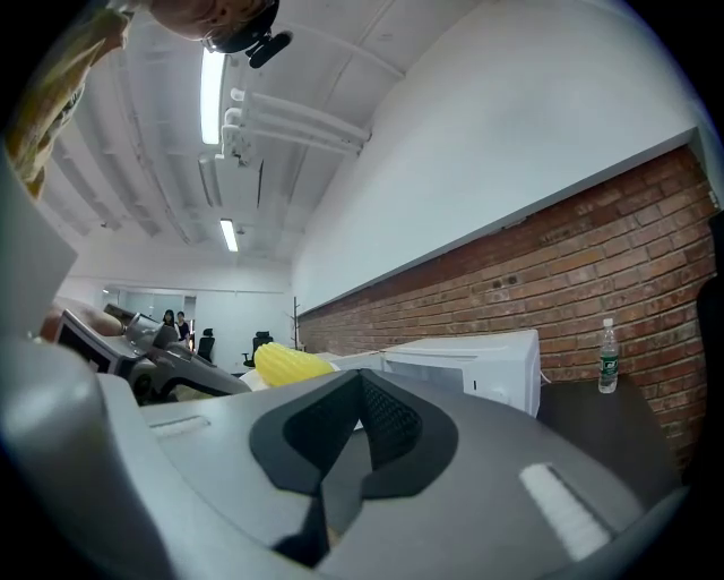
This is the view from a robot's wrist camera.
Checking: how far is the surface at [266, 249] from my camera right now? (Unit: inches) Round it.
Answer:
roughly 162 inches
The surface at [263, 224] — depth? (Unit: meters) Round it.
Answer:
roughly 3.21 meters
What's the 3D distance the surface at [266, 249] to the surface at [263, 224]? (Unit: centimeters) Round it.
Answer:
roughly 104 centimeters
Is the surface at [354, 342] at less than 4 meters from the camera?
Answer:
yes
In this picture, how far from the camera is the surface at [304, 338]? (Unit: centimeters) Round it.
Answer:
roughly 369 centimeters
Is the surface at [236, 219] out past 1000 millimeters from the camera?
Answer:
yes
